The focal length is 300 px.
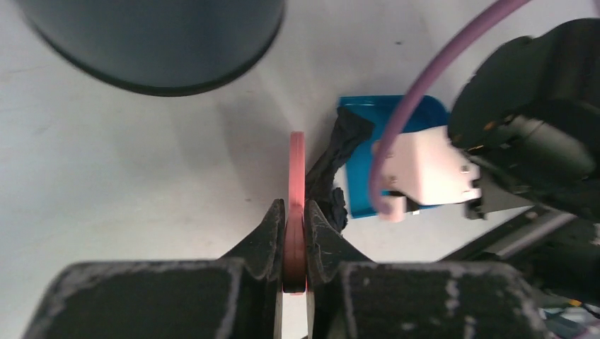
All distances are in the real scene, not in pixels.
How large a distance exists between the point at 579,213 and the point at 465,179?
0.233 ft

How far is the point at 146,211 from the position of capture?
262mm

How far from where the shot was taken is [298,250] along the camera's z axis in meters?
0.087

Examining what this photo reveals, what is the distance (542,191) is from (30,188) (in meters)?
0.346

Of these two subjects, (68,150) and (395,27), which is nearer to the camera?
(68,150)

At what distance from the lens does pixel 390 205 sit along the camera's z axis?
9.03 inches

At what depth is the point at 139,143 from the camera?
26.4 centimetres

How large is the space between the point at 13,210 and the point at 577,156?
0.358m

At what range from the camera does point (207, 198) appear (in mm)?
278

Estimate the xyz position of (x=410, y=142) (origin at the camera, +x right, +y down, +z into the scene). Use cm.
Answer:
(7.9, -2.0, 21.9)

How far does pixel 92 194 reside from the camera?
25.1cm

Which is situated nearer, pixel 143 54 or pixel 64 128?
pixel 143 54

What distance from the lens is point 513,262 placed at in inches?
14.68

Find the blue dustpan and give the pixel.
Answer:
(385, 114)

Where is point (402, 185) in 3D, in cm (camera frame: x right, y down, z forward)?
(7.6, 1.1, 22.8)

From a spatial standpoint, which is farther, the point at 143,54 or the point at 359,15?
the point at 359,15

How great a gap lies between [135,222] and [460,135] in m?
0.255

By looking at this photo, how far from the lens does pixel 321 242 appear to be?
9.2cm
